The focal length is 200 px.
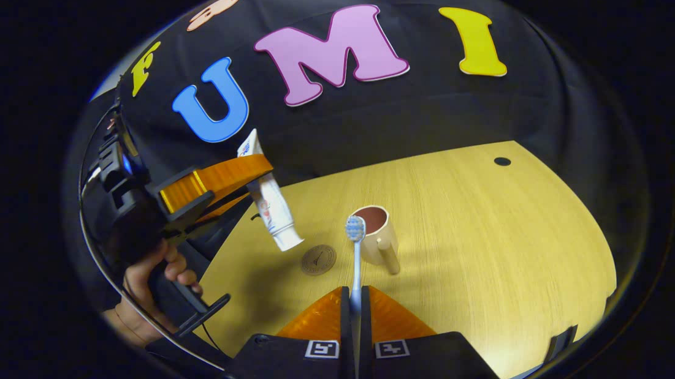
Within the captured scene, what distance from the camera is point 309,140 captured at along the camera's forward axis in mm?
630

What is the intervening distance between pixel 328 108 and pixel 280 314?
60.2 centimetres

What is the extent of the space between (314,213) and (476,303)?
0.485 meters

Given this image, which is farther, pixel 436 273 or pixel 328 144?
pixel 328 144

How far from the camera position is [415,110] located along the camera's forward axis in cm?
49.7

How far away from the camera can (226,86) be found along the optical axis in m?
0.481

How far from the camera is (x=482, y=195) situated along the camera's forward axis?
0.359 m

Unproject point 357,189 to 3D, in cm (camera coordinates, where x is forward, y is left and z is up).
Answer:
(59.5, -6.1, 0.0)

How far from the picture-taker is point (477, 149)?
511 mm

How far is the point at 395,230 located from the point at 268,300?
333 millimetres

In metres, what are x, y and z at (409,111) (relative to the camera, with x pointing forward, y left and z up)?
(0.505, -0.201, 0.260)

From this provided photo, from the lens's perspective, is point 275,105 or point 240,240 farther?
point 240,240

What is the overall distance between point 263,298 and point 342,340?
39.9cm

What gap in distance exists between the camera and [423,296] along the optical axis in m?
0.244

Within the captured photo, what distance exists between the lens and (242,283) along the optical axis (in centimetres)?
41.6

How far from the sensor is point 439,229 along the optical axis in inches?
13.56

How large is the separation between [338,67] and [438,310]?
0.637 metres

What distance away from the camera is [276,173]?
0.758 meters

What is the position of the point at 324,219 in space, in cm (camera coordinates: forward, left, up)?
(53.7, 3.8, -9.3)

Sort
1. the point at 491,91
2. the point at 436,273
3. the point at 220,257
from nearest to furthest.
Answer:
the point at 436,273 → the point at 491,91 → the point at 220,257

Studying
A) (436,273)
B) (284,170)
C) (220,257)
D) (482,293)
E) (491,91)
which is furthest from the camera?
(284,170)

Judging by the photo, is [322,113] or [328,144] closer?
[322,113]

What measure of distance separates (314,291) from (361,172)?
464 mm
